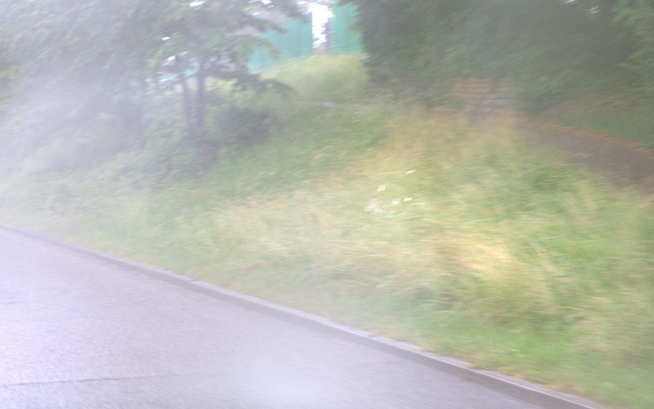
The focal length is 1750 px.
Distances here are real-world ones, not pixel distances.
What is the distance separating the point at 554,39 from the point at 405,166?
11.3m

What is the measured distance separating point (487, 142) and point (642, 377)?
9.71 metres

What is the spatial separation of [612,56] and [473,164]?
12041 millimetres

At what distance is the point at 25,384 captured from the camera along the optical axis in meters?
10.7

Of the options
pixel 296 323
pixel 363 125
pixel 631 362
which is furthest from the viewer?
pixel 363 125

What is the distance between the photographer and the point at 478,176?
17872mm

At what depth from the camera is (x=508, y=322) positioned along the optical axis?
11.8 meters

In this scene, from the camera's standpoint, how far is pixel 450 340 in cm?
1159

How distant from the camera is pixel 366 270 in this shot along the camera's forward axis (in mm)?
15056

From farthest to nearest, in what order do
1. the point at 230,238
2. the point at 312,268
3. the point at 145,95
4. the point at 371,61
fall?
the point at 371,61, the point at 145,95, the point at 230,238, the point at 312,268

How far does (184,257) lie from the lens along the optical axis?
19803mm

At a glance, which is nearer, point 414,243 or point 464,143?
point 414,243

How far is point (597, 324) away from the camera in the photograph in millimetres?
10853

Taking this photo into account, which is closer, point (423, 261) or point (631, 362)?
point (631, 362)

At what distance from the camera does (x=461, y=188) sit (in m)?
18.1

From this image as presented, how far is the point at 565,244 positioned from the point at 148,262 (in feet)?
27.2

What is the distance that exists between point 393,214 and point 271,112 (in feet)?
49.9

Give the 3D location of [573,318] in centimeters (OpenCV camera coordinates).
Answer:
(160, 73, 1138)

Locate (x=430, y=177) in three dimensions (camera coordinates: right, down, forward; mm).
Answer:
(1097, -282, 18565)

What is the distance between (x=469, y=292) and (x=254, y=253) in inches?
209

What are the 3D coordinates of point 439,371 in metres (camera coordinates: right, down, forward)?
(0.69, 1.03, 10.84)

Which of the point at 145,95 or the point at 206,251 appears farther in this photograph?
the point at 145,95

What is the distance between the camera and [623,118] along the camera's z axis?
85.4 ft
